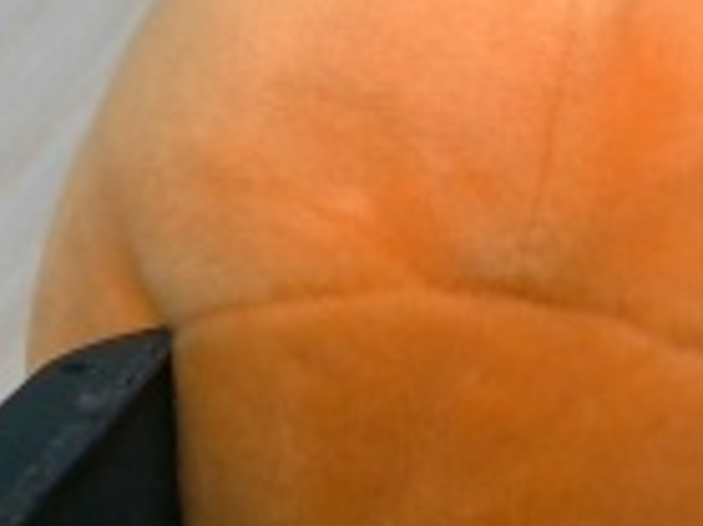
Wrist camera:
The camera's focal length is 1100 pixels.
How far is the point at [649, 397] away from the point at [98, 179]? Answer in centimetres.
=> 5.2 centimeters.
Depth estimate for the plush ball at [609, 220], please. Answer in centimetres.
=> 7.7 centimeters.
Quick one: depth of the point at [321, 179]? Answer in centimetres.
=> 8.5 centimeters.
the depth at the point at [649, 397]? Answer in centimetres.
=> 7.5 centimeters.
